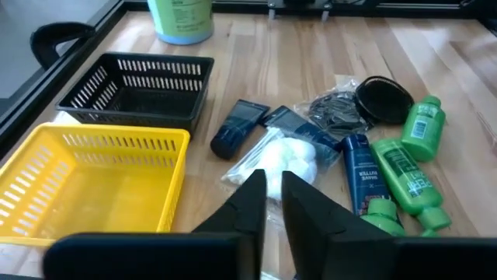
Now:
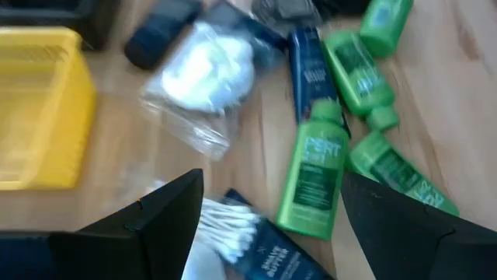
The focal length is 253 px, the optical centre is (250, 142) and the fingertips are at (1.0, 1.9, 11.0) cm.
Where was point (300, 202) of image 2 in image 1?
out of view
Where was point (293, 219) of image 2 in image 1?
out of view
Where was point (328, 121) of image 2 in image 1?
[385, 217]
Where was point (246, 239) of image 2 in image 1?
out of view
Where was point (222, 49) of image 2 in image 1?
[291, 149]
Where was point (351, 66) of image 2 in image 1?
[400, 170]
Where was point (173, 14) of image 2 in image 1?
[249, 118]
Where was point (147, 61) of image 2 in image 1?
[228, 154]
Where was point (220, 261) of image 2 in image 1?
out of view
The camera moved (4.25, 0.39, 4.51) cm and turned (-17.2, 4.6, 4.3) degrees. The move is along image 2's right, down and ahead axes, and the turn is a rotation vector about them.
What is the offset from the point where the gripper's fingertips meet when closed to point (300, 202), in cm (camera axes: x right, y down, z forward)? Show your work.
In image 1: out of view, so can't triangulate
Estimated depth ~ 16.6 cm
Right of the camera = (x - centre x) * depth / focal length = (300 - 250) * 16.6 / 253 = 3.3 cm
Down from the camera = (y - centre y) * depth / focal length = (202 - 142) * 16.6 / 253 = 3.9 cm
Offset = (right, down, depth) - fingertips = (3.3, 3.9, 16.6) - (1.0, 1.9, 11.0) = (2.3, 2.0, 5.6) cm
Is that point where the fingertips would close? no
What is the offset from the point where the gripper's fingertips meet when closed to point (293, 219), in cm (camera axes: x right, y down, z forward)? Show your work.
In image 1: out of view, so can't triangulate
Estimated depth ~ 16.3 cm
Right of the camera = (x - centre x) * depth / focal length = (293 - 250) * 16.3 / 253 = 2.8 cm
Down from the camera = (y - centre y) * depth / focal length = (219 - 142) * 16.3 / 253 = 5.0 cm
Offset = (right, down, depth) - fingertips = (2.8, 5.0, 16.3) - (1.0, 1.9, 11.0) = (1.8, 3.1, 5.3) cm
Is that point where the fingertips would close? no
